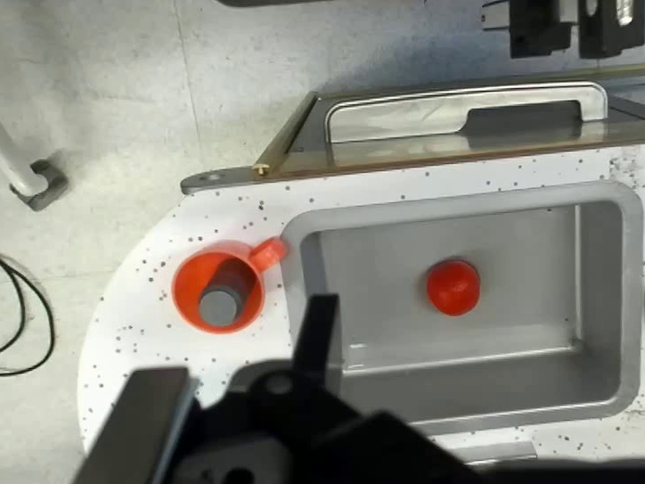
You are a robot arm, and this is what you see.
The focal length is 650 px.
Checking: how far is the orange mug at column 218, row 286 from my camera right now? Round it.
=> 42 centimetres
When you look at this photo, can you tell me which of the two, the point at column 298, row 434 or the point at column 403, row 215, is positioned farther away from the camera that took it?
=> the point at column 403, row 215
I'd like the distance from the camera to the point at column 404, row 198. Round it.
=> 45 centimetres
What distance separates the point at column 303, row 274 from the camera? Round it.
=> 46 centimetres
